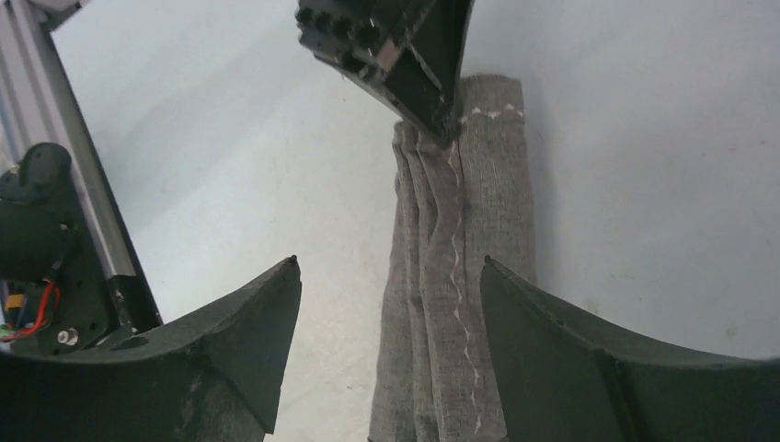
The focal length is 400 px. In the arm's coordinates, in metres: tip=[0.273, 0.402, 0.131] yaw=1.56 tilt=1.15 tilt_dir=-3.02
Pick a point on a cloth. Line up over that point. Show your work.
Cloth: at (464, 211)
Spot straight below the gripper: (431, 284)
Offset right in the picture ≈ 0.022 m
Offset up in the picture ≈ 0.043 m
Picture right, in the arm's axes = (cos(yaw), sin(yaw)) = (cos(1.56), sin(1.56)) = (0.011, 1.000)
Picture up, in the arm's axes = (-sin(yaw), cos(yaw)) = (-1.000, 0.011)
Move = offset right · picture right + offset up · picture up = 0.022 · (0.011, 1.000) + 0.043 · (-1.000, 0.011) = (-0.043, 0.022) m
Goal = tip + move = (0.273, 0.402) + (-0.043, 0.022) = (0.230, 0.424) m
Length of the move = √((-0.043)² + 0.022²) = 0.048 m
Lined up to begin with (within 0.02 m)? 0.048 ≥ 0.02, so no
